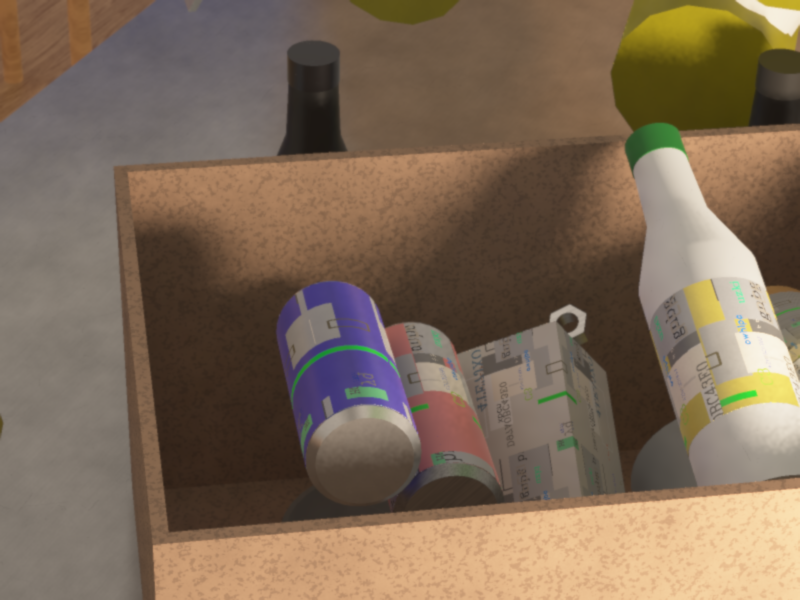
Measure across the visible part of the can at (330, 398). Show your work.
Physical size ~ 5.2 cm
Edge pixels: (293, 410), (399, 376)
Size in pixels = sqrt((399 - 293)**2 + (410 - 376)**2) = 111 px
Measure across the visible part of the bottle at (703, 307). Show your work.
Physical size ~ 5.9 cm
Edge pixels: (648, 324), (765, 288)
Size in pixels = sqrt((765 - 648)**2 + (324 - 288)**2) = 122 px
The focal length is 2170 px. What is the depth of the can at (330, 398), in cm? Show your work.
Depth = focal length * physical size / size in pixels = 2170 * 5.2 / 111 = 101.7 cm
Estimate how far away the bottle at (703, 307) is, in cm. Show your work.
Depth = focal length * physical size / size in pixels = 2170 * 5.9 / 122 = 104.9 cm
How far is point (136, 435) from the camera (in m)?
1.05
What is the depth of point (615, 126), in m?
1.62
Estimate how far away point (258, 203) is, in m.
1.16
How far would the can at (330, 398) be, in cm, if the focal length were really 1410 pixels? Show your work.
Depth = focal length * physical size / size in pixels = 1410 * 5.2 / 111 = 66.1 cm
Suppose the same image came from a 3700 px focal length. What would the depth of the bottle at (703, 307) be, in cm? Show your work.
Depth = focal length * physical size / size in pixels = 3700 * 5.9 / 122 = 178.9 cm
